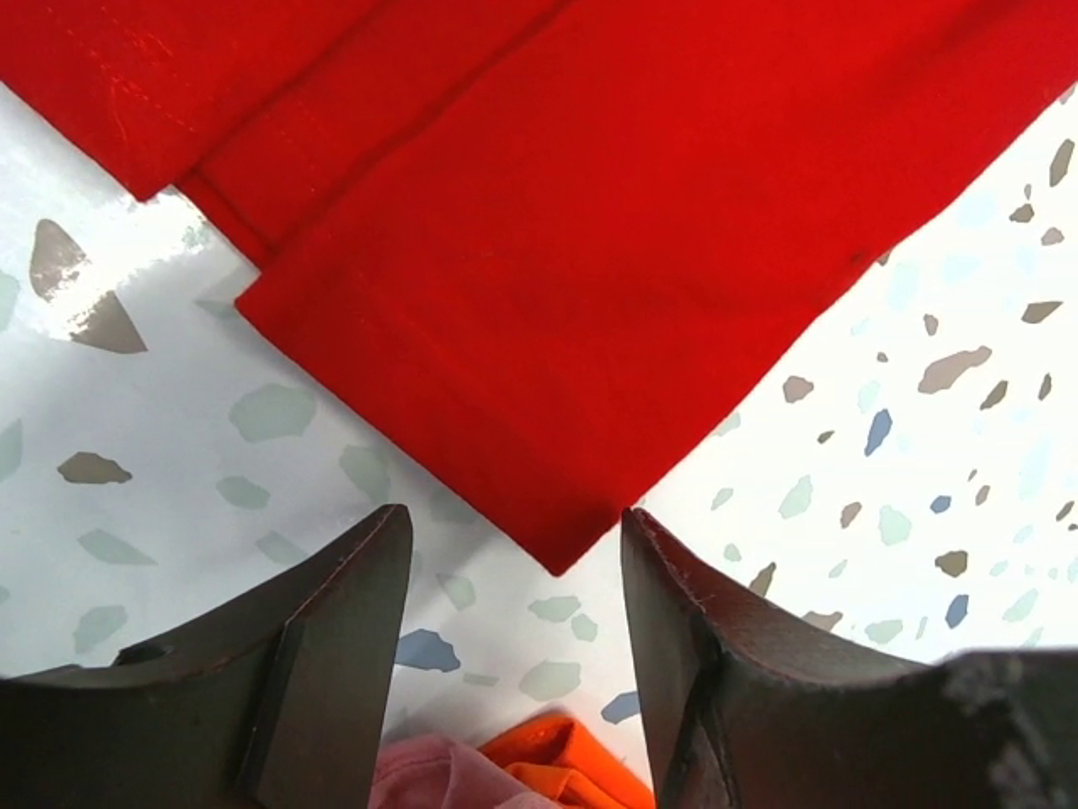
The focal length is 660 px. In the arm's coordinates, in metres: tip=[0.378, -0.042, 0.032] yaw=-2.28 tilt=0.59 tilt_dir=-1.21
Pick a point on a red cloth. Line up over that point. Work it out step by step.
Red cloth: pixel (541, 228)
Where the gripper would land: (493, 483)
Gap right in the image ~ 0.013 m
Gap up in the image ~ 0.061 m
Image right, in the arm's axes = (cos(yaw), sin(yaw)) = (cos(-2.28), sin(-2.28)) = (-0.651, -0.759)
Image up, in the arm's axes = (-sin(yaw), cos(yaw)) = (0.759, -0.651)
Move = gap right * image right + gap up * image up = 0.013 * (-0.651, -0.759) + 0.061 * (0.759, -0.651) = (0.038, -0.050) m
Target = tip + move = (0.378, -0.042) + (0.038, -0.050) = (0.416, -0.092) m
Distance to move = sqrt(0.038**2 + (-0.050)**2) = 0.063 m
Lined up already (within 0.02 m)? 0.063 >= 0.02, so no
